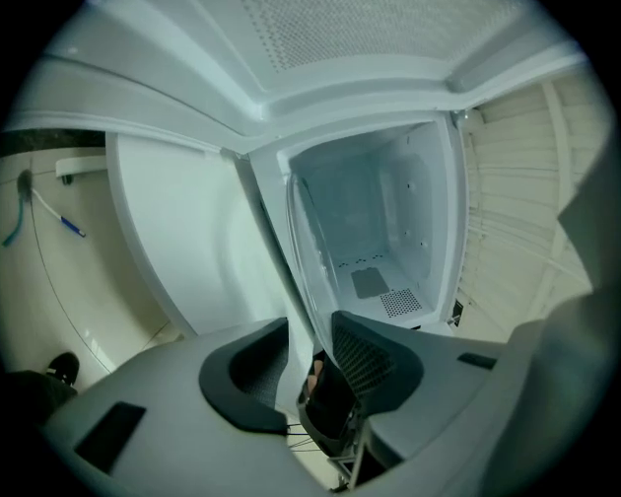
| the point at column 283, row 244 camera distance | 0.17 m. |
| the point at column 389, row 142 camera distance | 0.22 m. |
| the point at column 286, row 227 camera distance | 0.16 m. |
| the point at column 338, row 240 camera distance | 0.46 m. |
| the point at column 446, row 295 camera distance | 0.18 m. |
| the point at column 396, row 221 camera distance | 0.35 m. |
